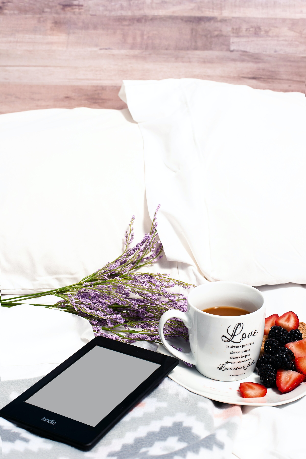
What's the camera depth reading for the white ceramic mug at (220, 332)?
20.3 inches
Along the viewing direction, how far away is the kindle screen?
20.1 inches
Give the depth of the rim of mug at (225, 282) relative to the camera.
22.9 inches
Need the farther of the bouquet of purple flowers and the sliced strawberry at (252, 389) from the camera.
The bouquet of purple flowers
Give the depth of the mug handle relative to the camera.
21.8 inches
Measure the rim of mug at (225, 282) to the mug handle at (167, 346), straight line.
4.2 inches
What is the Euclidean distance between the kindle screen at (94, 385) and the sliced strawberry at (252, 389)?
6.8 inches
